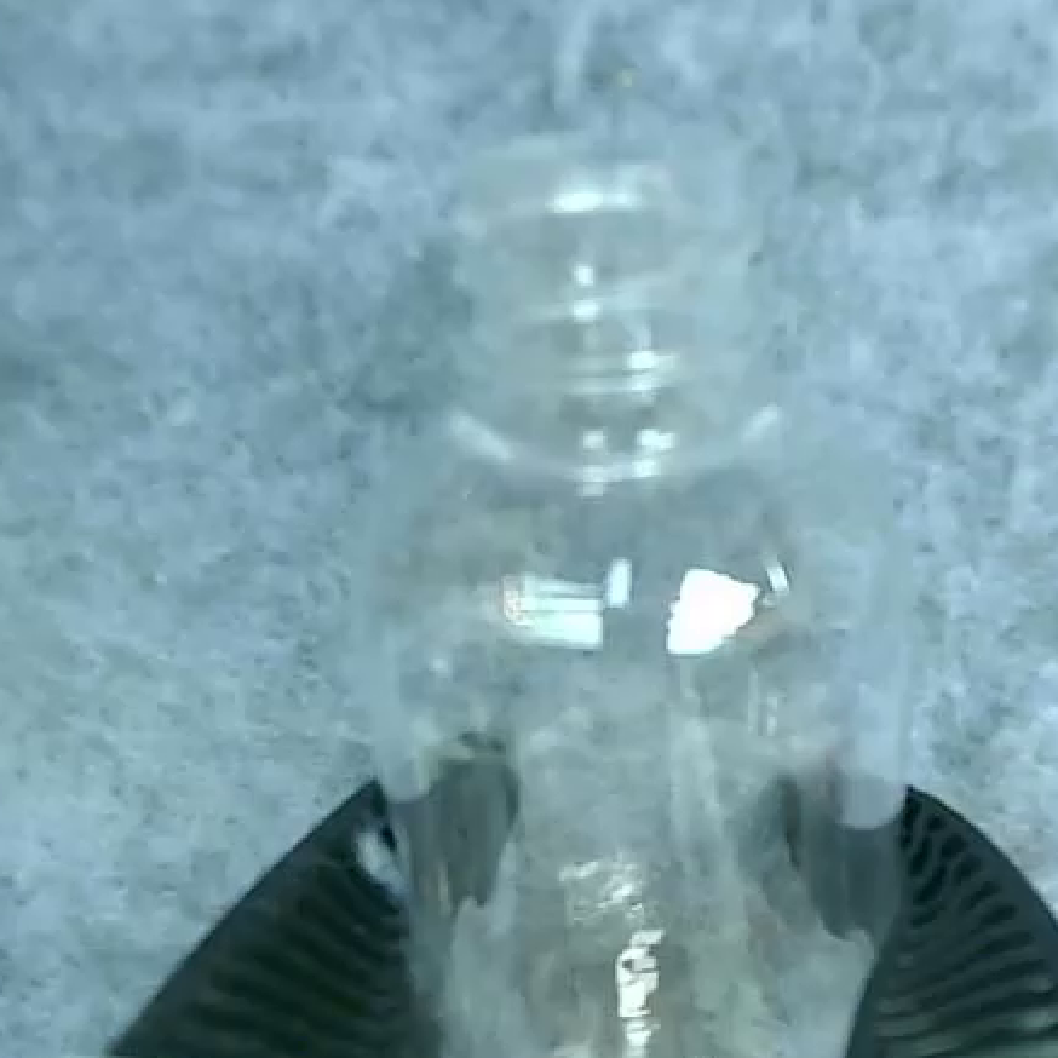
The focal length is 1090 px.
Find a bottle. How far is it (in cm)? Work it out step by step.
Location: (637, 650)
Endpoints: (361, 634), (911, 634)
Apparent size = 911 − 361 = 550 px
True size ≈ 5.3 cm
Depth = focal length × true size ÷ apparent size = 1090 × 5.3 ÷ 550 = 10.5 cm
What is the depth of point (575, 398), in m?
0.091
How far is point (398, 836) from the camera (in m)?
0.102
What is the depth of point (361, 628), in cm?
10.6
